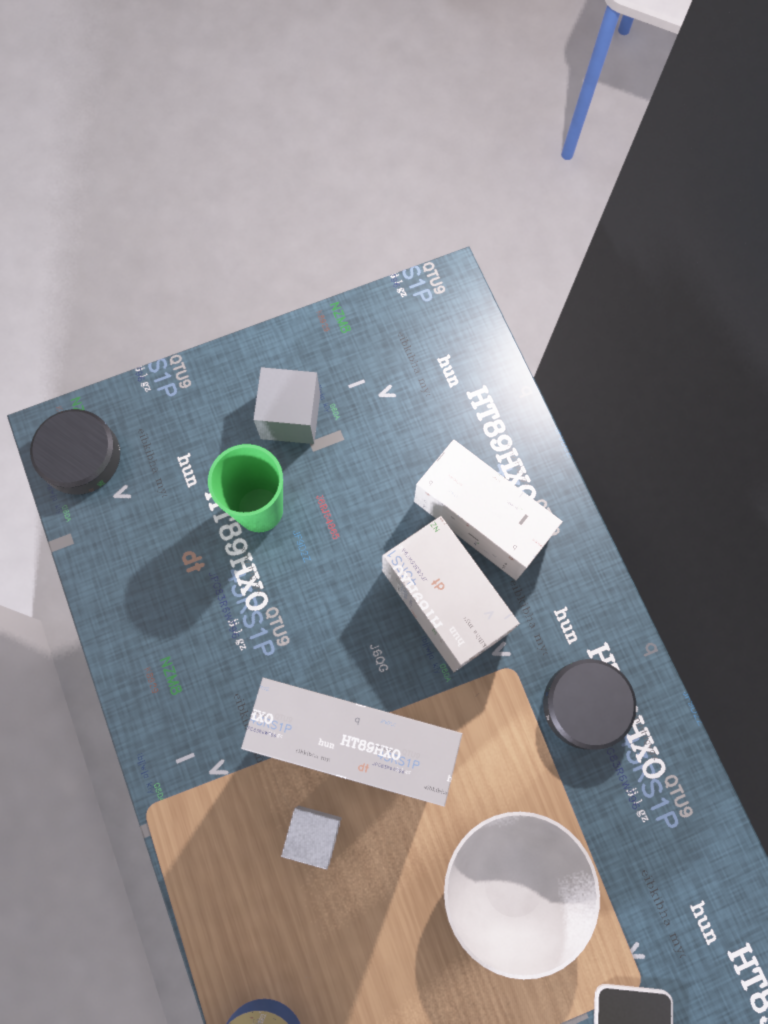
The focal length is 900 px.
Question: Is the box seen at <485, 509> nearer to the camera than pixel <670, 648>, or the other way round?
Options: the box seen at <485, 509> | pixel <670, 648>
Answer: the box seen at <485, 509>

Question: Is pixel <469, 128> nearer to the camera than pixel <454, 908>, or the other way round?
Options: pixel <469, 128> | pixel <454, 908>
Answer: pixel <454, 908>

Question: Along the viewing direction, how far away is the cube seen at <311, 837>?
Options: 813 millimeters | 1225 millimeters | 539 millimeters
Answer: 813 millimeters

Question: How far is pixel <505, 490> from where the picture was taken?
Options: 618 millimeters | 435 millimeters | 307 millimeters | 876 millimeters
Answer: 876 millimeters

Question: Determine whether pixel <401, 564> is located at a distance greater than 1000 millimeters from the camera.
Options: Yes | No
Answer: No

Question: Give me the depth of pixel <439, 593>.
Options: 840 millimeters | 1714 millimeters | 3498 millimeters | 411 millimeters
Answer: 840 millimeters

